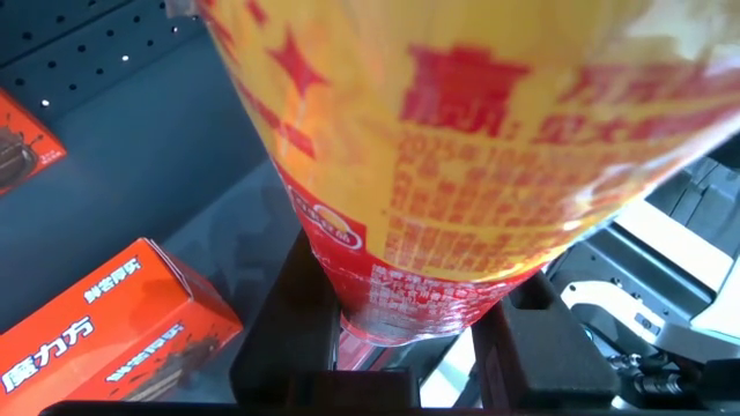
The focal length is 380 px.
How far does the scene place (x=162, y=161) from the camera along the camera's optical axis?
0.302m

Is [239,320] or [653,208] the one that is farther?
[653,208]

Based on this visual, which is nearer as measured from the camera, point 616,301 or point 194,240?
point 194,240

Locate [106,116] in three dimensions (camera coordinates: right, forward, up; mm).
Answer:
(-216, 308, 80)

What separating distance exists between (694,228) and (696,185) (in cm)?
6.6

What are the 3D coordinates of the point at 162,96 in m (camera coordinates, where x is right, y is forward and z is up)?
(-0.179, 0.325, 0.101)

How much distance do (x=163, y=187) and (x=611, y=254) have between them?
1.565ft

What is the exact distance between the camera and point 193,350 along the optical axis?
193 mm

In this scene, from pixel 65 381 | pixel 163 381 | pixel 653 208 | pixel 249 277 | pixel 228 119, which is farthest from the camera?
pixel 653 208

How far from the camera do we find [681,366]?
0.369 metres

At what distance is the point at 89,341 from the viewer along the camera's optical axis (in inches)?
5.69

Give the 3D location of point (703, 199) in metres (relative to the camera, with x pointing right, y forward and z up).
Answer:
(0.420, 0.471, 0.017)

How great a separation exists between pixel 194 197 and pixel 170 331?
156 millimetres

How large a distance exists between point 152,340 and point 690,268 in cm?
52.5

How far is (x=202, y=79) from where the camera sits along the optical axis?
0.341 metres

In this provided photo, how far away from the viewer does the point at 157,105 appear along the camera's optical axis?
32.1cm

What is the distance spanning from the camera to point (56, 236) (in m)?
0.266

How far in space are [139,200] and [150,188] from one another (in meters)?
0.012

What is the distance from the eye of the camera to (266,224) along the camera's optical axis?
271 mm

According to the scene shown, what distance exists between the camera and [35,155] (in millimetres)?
273

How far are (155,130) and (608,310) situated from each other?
0.486m

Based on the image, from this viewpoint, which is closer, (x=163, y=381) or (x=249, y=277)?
(x=163, y=381)

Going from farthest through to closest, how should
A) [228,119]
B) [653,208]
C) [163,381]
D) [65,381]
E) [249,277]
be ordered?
1. [653,208]
2. [228,119]
3. [249,277]
4. [163,381]
5. [65,381]
